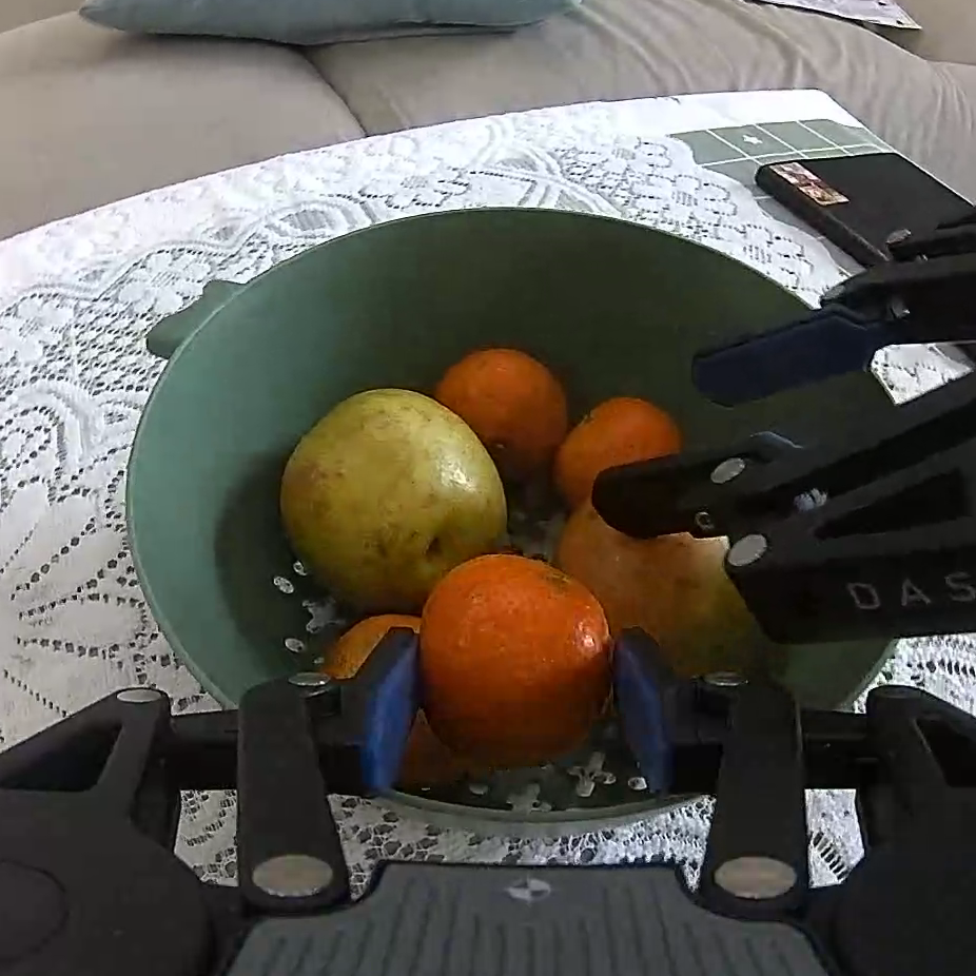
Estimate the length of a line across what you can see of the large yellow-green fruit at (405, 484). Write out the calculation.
True size: about 5.8 cm
Edges: (307, 564), (472, 431)
Apparent size = sqrt((472 - 307)^2 + (564 - 431)^2) = 212 px
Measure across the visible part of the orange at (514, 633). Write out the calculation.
True size: about 4.0 cm
Edges: (514, 555), (514, 765)
Apparent size = 765 - 555 = 210 px
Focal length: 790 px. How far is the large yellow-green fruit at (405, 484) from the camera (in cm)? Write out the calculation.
Depth = focal length * true size / apparent size = 790 * 5.8 / 212 = 21.6 cm
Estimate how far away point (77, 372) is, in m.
0.31
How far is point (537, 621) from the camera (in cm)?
14.0
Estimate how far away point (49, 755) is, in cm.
7.5
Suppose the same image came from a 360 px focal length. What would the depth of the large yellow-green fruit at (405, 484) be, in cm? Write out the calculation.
Depth = focal length * true size / apparent size = 360 * 5.8 / 212 = 9.8 cm
